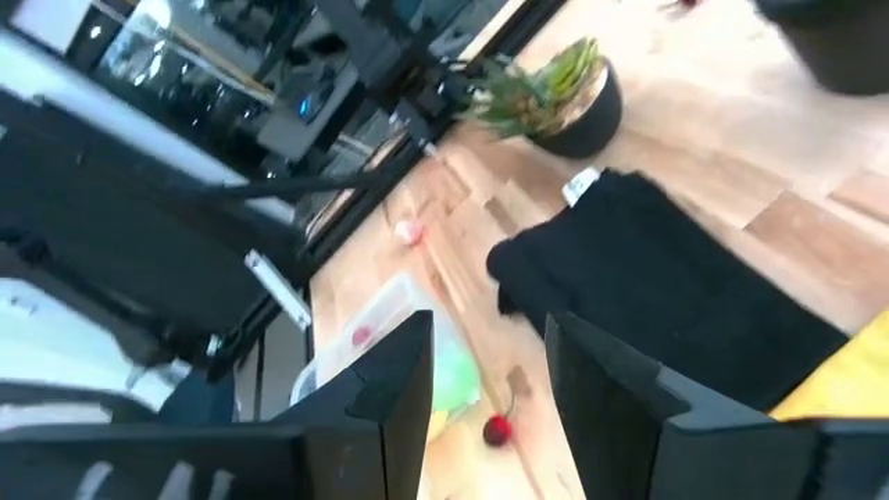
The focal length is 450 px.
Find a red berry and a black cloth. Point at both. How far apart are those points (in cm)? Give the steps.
Red berry: at (497, 428), depth ≈ 34.4 cm
Black cloth: at (621, 264), depth ≈ 34.3 cm
Difference across the image ≈ 15.7 cm
Depth difference = 34.4 − 34.3 = 0.1 cm
Distance = √(difference across the image² + depth difference²) = √(15.7² + 0.1²) = 15.7 cm
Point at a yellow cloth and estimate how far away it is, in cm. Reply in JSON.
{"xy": [843, 390], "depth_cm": 22.0}
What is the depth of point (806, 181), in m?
0.29
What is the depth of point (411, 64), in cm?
65.6
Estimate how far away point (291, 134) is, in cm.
118.3
